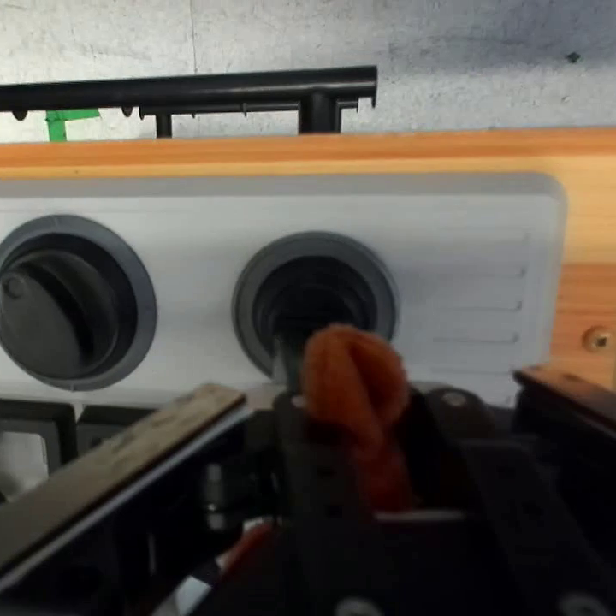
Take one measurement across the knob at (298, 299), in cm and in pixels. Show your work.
Physical size ≈ 4.7 cm
Edges: (233, 321), (385, 271)
Size in the image = √((385 − 233)² + (321 − 271)²) = 160 px
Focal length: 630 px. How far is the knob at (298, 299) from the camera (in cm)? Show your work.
Distance = focal length × physical size / size in the image = 630 × 4.7 / 160 = 18.5 cm
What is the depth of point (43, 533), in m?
0.09
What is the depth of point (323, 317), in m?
0.18
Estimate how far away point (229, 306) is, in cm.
19.1
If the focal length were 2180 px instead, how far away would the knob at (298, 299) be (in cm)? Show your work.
Distance = focal length × physical size / size in the image = 2180 × 4.7 / 160 = 64.0 cm
